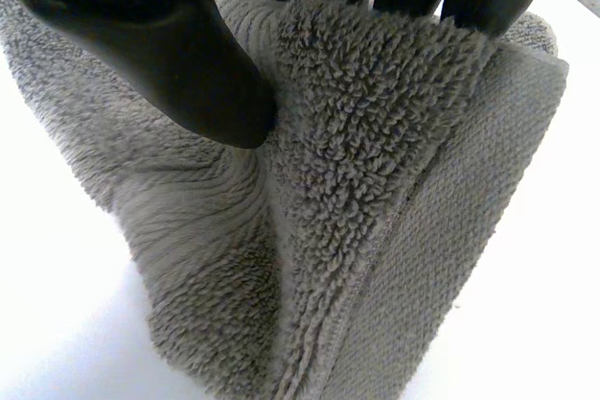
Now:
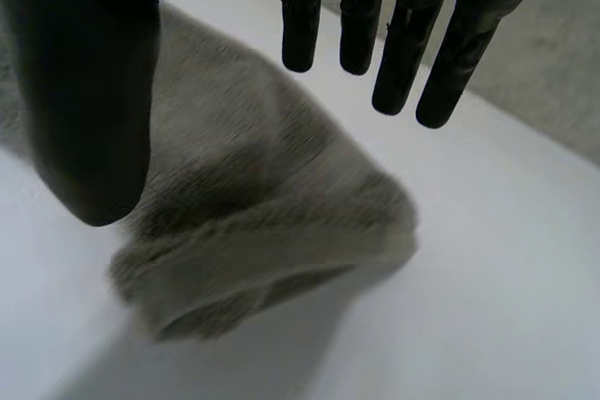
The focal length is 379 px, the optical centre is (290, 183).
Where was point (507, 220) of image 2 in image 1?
out of view
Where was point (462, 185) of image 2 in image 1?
out of view
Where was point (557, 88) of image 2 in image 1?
out of view
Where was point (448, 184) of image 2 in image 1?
out of view
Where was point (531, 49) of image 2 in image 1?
out of view
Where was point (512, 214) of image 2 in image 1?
out of view
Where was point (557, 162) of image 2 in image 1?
out of view
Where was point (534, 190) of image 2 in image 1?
out of view
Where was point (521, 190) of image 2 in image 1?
out of view
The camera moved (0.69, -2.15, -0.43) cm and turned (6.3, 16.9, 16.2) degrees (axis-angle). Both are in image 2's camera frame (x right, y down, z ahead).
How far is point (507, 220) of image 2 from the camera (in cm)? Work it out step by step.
Match in image 1: out of view, so can't triangulate
Estimated depth: about 35.6 cm
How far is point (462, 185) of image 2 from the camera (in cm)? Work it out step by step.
Match in image 1: out of view, so can't triangulate
Estimated depth: about 39.8 cm
